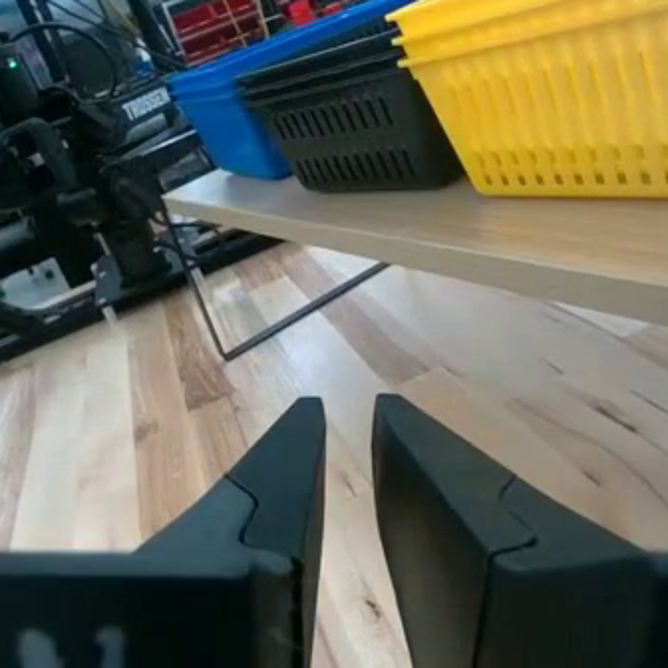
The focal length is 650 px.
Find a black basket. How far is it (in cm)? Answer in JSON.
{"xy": [340, 104], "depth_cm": 27.7}
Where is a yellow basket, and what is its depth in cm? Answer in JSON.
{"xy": [601, 62], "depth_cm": 17.9}
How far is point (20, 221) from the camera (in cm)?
116.3
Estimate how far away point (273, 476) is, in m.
0.074
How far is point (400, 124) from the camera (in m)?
0.261
